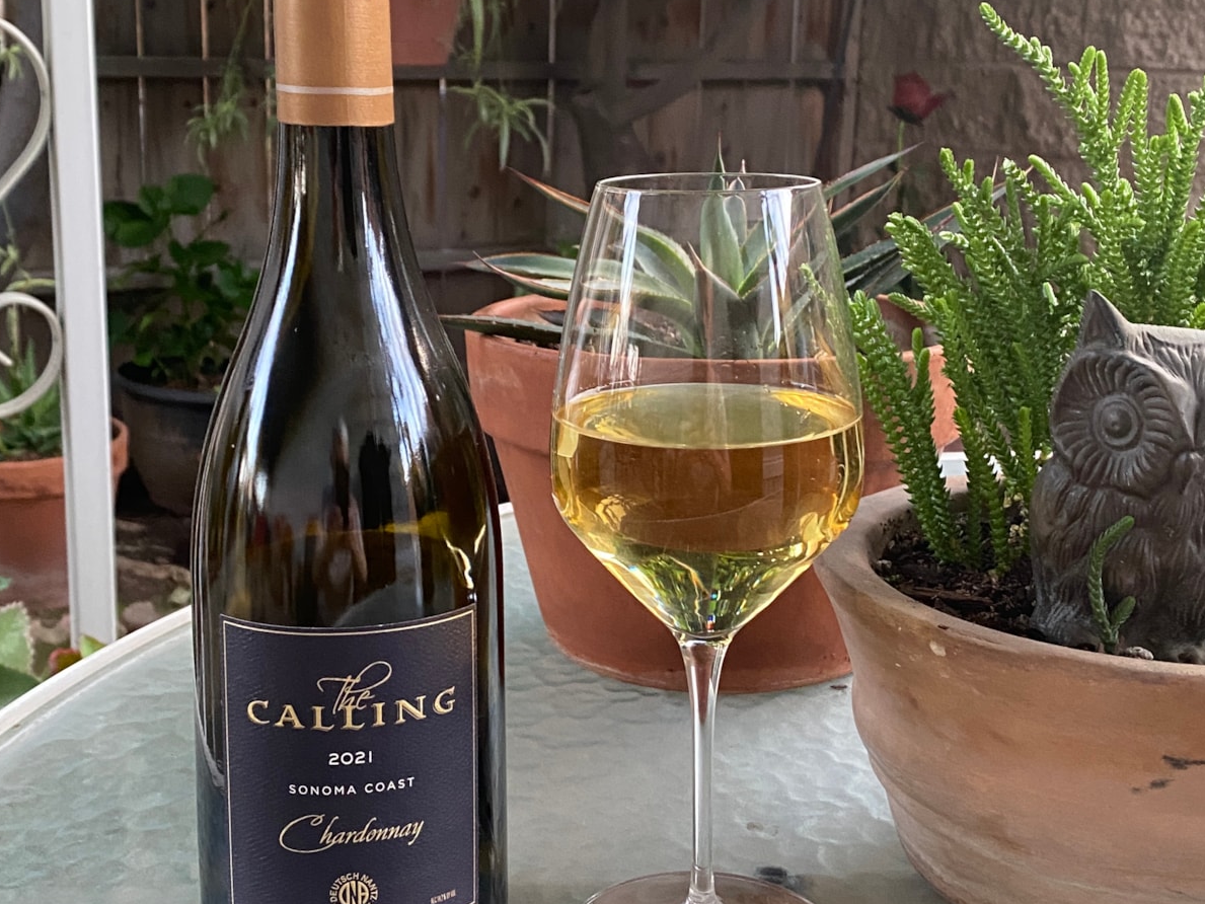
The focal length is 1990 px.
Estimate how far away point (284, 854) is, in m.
0.434
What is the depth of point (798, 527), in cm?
46.1
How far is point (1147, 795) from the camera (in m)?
0.419
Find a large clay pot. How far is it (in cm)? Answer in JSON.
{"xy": [589, 585], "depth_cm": 61.9}
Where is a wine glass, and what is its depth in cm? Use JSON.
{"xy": [704, 521], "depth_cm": 45.5}
